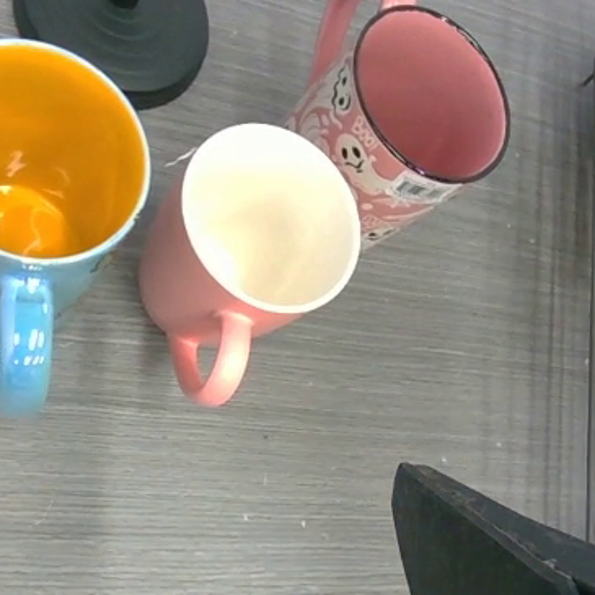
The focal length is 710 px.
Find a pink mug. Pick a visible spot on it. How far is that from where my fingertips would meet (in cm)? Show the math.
Where the fingertips would meet: at (183, 480), depth ≈ 14.9 cm
Pink mug: at (248, 256), depth ≈ 37.4 cm
Forward = object depth − fingertip depth = 37.4 − 14.9 = 22.5 cm
Right of the fingertips ≈ 3.0 cm
Down from the fingertips ≈ -9.0 cm
Distance = √(forward² + right² + down²) = √(22.5² + 3.0² + (-9.0)²) = 24.4 cm
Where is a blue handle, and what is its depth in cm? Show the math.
Position in the image: (23, 333)
Edge pixels: (19, 277), (19, 414)
Size in the image = 414 − 277 = 137 px
Actual size ≈ 5.2 cm
Depth = focal length × actual size / size in the image = 710 × 5.2 / 137 = 26.9 cm
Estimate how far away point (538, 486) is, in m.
0.448
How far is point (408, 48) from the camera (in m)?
0.326
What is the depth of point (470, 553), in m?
0.108
